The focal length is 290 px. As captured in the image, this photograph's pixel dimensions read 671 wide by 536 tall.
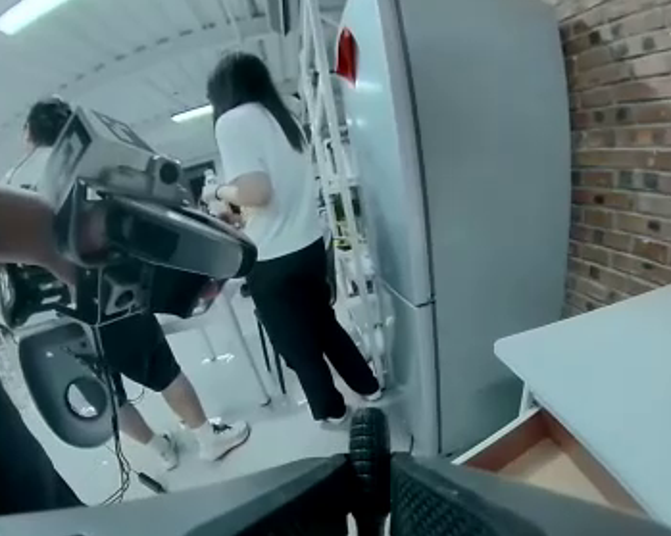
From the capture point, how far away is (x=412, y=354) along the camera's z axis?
0.841m

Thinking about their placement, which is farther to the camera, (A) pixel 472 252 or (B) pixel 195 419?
(B) pixel 195 419

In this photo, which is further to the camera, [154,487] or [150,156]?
[154,487]

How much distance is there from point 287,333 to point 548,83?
1.150m

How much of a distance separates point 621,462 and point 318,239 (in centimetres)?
94.9

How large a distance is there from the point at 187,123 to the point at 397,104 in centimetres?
441.8

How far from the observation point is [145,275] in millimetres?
232

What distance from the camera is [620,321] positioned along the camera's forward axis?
14.10 inches

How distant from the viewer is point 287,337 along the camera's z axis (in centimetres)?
107.0

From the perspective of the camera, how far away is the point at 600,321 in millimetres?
373

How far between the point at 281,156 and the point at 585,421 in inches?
36.92

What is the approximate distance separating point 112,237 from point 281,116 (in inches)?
32.37

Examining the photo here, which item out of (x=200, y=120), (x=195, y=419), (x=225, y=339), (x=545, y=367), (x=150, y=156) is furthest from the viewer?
(x=200, y=120)

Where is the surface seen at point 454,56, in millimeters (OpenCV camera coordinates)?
(259, -502, 580)

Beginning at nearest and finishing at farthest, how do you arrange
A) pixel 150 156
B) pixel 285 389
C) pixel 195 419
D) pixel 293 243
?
pixel 150 156 < pixel 293 243 < pixel 195 419 < pixel 285 389

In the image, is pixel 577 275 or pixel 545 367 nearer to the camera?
pixel 545 367

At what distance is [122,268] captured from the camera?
0.218 meters

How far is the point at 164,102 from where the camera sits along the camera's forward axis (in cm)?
356.9

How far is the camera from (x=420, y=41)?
56.7cm

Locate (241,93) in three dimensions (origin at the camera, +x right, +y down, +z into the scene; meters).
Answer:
(-0.292, -0.536, 0.835)

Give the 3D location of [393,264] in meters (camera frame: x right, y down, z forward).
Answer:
(0.170, -0.013, 0.853)

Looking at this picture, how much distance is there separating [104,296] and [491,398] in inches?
41.52

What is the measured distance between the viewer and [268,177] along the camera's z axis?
87.2 cm
